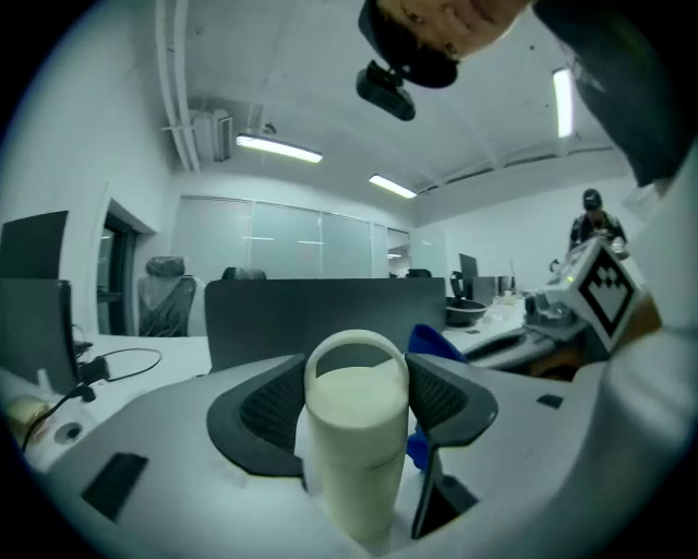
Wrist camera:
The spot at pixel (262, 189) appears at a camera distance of 2.287 m.
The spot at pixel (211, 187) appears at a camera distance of 1.844 m.
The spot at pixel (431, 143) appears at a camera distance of 2.381 m.
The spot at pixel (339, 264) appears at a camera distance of 3.007 m.
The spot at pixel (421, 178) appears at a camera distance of 3.533 m.
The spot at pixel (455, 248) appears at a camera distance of 3.438 m.
